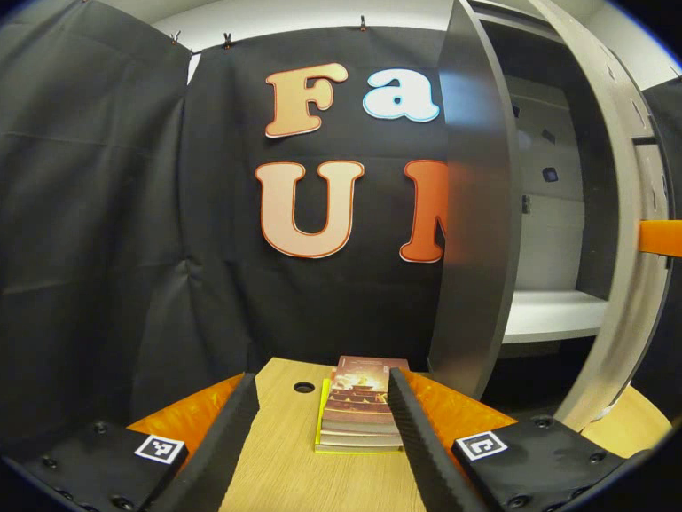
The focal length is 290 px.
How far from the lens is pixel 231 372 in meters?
0.895

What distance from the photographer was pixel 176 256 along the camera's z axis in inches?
30.81

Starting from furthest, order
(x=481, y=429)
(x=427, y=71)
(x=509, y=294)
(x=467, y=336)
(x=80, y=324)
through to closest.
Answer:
1. (x=427, y=71)
2. (x=80, y=324)
3. (x=467, y=336)
4. (x=509, y=294)
5. (x=481, y=429)

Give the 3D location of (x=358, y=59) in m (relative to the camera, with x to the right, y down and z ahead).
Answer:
(0.079, -0.759, 0.747)

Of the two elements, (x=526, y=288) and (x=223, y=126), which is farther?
(x=223, y=126)

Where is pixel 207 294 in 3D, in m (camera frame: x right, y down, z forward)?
(-0.432, 0.143, 0.839)

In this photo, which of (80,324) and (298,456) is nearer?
(298,456)

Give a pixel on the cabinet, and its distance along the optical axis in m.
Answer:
(475,218), 0.416 m

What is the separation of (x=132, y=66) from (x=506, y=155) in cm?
103.1

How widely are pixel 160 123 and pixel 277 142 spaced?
16.20 inches

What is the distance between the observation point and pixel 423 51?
2.330ft

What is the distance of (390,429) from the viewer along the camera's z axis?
412mm

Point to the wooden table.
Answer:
(293, 484)

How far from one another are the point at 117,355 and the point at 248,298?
47.9 cm

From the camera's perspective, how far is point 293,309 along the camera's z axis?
85.6cm

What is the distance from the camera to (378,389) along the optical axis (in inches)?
20.40

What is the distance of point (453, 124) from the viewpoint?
510mm

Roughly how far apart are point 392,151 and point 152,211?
2.414 ft

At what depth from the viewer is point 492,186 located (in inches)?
13.38
